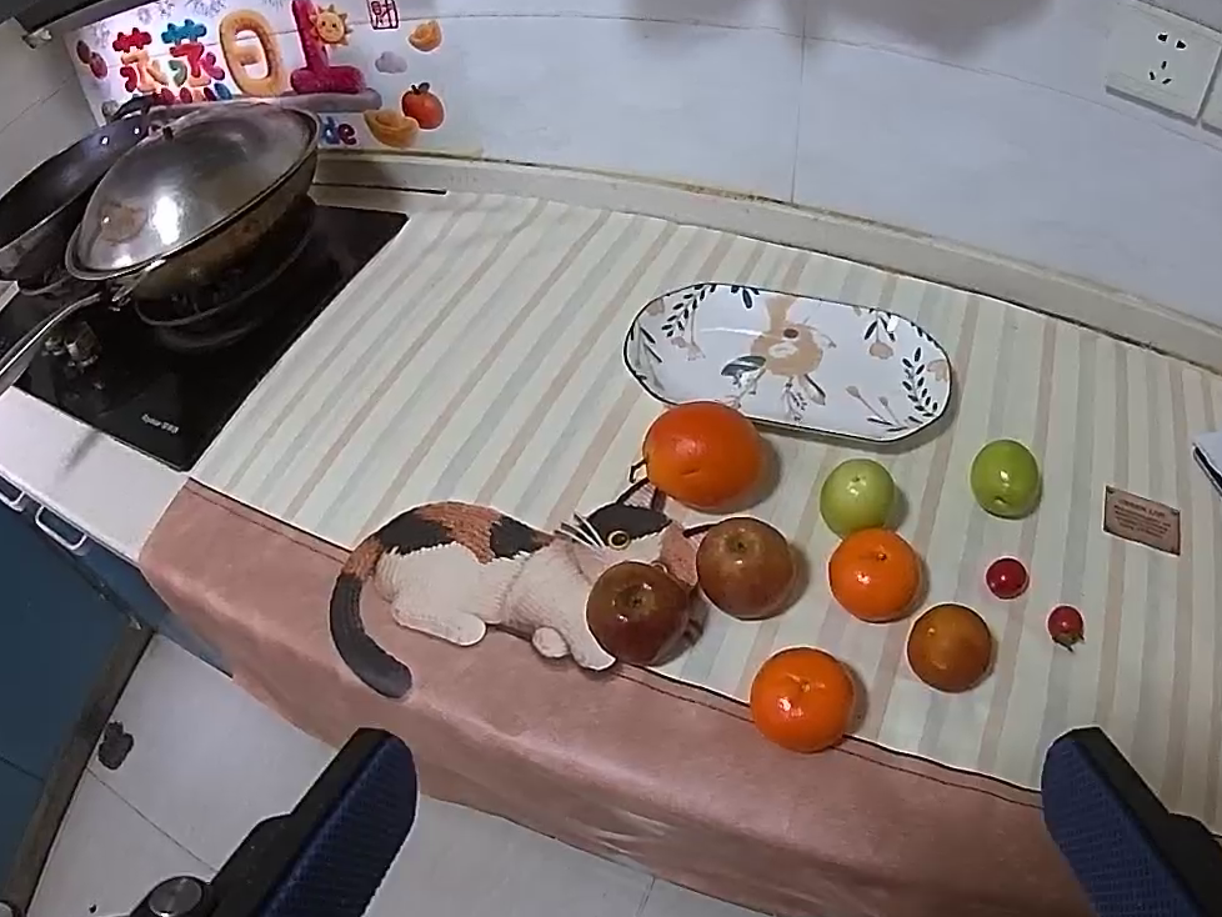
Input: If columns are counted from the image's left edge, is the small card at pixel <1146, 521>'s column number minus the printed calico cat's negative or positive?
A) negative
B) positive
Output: B) positive
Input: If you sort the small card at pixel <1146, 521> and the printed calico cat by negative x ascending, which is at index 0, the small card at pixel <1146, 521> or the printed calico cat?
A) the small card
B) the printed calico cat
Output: A) the small card
